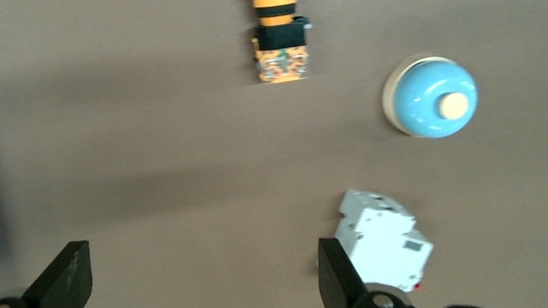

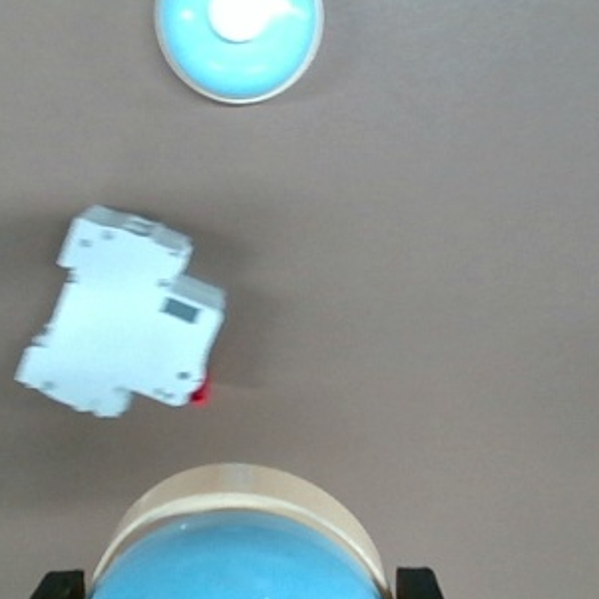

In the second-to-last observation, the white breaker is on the right.
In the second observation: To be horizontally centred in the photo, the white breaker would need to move right.
